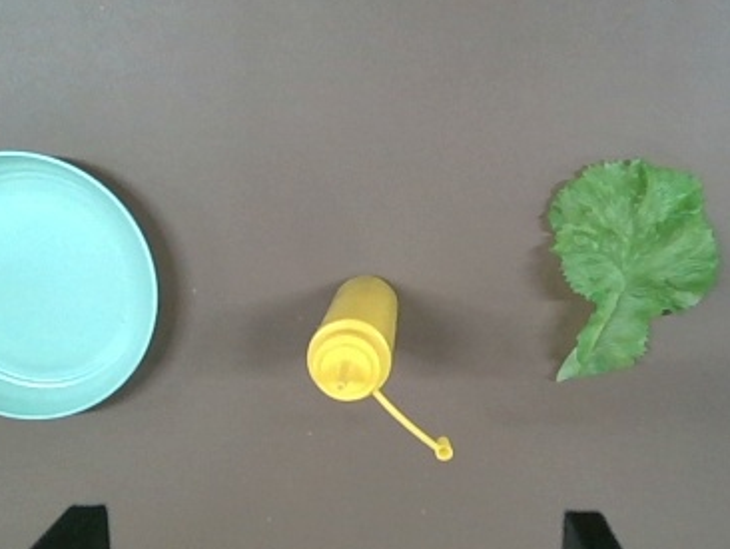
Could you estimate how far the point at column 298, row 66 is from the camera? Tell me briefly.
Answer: The camera is separated from the point at column 298, row 66 by 543 millimeters.
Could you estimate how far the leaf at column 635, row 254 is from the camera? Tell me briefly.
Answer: The camera is separated from the leaf at column 635, row 254 by 542 millimeters.
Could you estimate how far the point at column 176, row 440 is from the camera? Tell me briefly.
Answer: The camera is separated from the point at column 176, row 440 by 610 millimeters.
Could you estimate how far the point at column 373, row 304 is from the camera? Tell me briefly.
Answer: The camera is separated from the point at column 373, row 304 by 499 millimeters.
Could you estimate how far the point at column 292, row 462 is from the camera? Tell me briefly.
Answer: The camera is separated from the point at column 292, row 462 by 606 millimeters.
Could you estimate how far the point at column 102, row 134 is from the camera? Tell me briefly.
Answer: The camera is separated from the point at column 102, row 134 by 563 millimeters.
